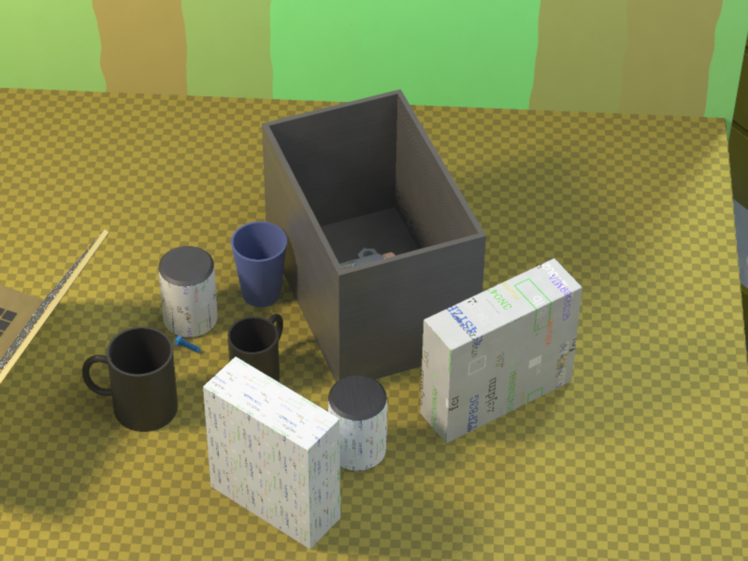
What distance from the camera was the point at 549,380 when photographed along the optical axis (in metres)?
2.81

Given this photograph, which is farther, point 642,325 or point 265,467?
point 642,325

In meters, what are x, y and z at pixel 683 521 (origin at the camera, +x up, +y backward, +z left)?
(-0.303, -2.681, -0.389)

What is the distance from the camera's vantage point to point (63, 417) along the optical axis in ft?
9.15

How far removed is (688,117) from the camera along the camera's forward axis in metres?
3.20

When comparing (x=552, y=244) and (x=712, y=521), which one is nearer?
(x=712, y=521)

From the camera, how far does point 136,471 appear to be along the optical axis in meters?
2.73

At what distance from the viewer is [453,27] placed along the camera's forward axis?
10.175 feet

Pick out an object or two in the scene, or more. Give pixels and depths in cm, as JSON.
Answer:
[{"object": "cup", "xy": [260, 262], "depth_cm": 284.6}, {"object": "box", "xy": [273, 452], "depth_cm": 255.8}]

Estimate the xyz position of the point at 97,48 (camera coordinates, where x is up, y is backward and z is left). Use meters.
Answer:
(0.345, -3.166, 0.410)

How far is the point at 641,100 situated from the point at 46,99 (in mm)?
895

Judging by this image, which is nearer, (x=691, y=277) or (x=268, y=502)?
(x=268, y=502)

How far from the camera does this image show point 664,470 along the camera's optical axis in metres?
2.74

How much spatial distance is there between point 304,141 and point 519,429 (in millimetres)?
492

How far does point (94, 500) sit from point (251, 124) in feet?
2.38

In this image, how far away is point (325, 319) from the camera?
279.6 cm

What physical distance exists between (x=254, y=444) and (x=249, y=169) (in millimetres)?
649

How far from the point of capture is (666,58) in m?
3.12
